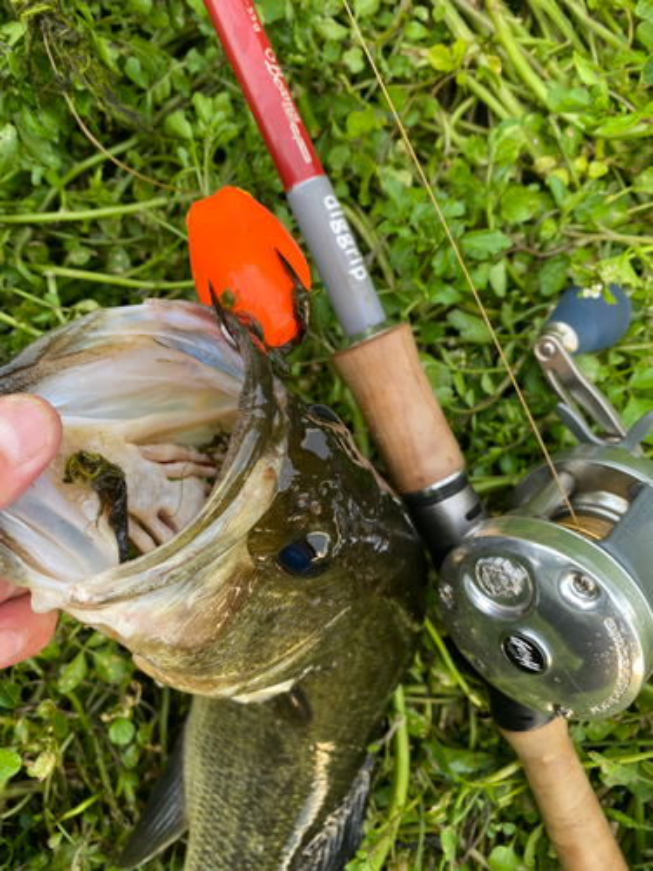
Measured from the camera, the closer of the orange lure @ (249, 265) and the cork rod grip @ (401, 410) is the orange lure.
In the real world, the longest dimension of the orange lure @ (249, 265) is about 5.8 cm.
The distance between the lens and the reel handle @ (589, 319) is 38.1 cm.
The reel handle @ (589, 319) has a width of 2.7 cm.
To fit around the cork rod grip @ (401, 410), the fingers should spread 2.9 cm.
